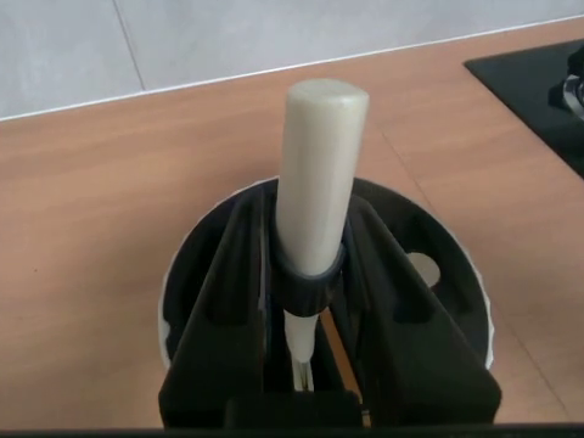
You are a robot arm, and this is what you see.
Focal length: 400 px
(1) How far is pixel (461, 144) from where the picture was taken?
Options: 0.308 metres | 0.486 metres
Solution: 0.486 metres
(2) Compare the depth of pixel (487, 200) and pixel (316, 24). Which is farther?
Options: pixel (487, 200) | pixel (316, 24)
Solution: pixel (316, 24)
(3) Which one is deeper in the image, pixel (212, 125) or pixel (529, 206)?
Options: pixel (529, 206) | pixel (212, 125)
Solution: pixel (212, 125)
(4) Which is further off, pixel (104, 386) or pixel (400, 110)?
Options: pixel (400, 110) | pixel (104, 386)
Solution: pixel (400, 110)
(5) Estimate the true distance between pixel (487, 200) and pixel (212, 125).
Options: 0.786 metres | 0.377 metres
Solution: 0.377 metres
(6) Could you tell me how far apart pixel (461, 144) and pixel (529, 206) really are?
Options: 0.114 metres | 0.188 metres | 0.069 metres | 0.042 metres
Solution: 0.114 metres
